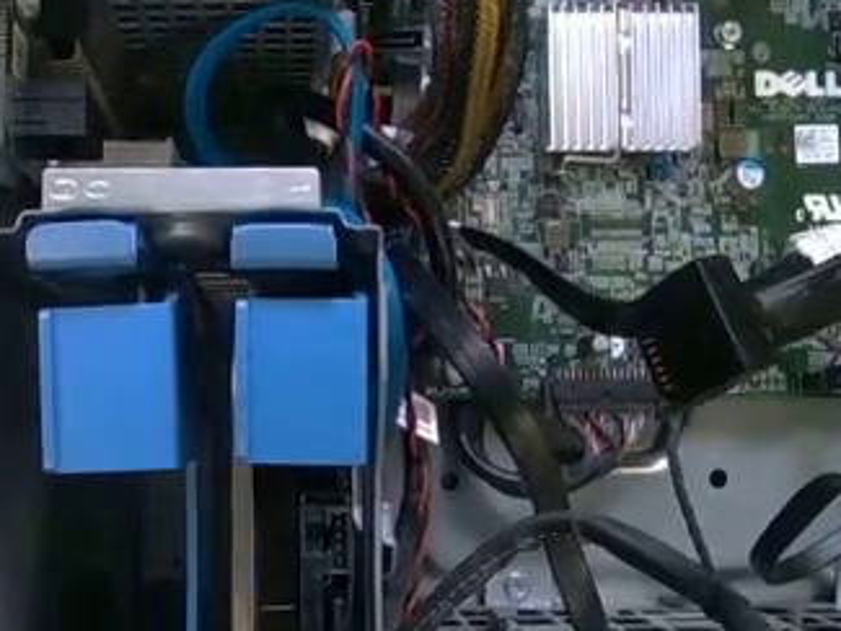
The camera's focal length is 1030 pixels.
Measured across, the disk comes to 0.8 in.
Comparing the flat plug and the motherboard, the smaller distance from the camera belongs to the flat plug.
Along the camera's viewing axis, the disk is 6.3 in out.
